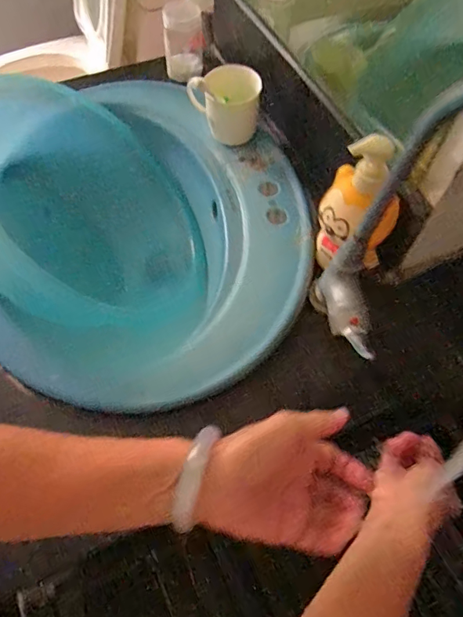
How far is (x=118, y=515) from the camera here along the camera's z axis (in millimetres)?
285

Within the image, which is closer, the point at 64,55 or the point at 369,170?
the point at 369,170

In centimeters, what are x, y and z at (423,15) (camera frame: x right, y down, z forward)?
(32.2, -49.2, 74.5)

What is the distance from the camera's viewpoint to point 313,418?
0.307 m

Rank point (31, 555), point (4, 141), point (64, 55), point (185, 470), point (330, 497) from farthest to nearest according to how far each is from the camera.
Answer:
point (64, 55) > point (4, 141) > point (31, 555) > point (330, 497) > point (185, 470)

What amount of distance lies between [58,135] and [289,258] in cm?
39.0

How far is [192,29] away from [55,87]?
23.3 cm

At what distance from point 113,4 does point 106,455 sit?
1.105 meters

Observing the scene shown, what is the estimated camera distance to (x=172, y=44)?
0.705 m

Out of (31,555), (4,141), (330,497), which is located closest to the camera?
(330,497)

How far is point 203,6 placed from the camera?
2.422ft

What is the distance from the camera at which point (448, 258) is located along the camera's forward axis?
1.843 feet

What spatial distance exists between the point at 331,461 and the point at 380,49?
75.6 centimetres

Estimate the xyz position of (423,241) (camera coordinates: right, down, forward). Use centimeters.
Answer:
(24.5, -8.5, 56.5)

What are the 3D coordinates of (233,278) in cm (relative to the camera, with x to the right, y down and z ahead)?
(0.2, -3.6, 53.8)

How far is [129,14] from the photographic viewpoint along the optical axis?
103.1 cm

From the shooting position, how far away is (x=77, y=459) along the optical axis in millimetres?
279

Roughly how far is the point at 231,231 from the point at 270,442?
350mm

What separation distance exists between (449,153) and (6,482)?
439mm

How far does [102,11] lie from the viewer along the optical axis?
1.065m

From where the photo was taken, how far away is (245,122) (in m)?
0.612

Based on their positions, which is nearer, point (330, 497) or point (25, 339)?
point (330, 497)

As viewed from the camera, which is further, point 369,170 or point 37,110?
point 37,110
